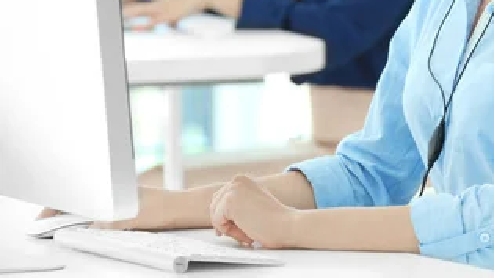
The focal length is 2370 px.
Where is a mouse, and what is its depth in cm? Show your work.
Pixel: (55, 225)
Edge pixels: (24, 230), (91, 220)
Size in the image = √((91 - 24)² + (230 - 220)²) = 68 px
Real size ≈ 7.2 cm
Depth = focal length · real size / size in the image = 2370 · 7.2 / 68 = 250.9 cm
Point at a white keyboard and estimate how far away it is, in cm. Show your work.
Pixel: (157, 248)
Edge pixels: (55, 237), (283, 263)
Size in the image = √((283 - 55)² + (263 - 237)²) = 229 px
Real size ≈ 22.9 cm
Depth = focal length · real size / size in the image = 2370 · 22.9 / 229 = 237.0 cm
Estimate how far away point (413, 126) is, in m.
2.724
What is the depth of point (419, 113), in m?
2.709
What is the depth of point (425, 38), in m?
2.780
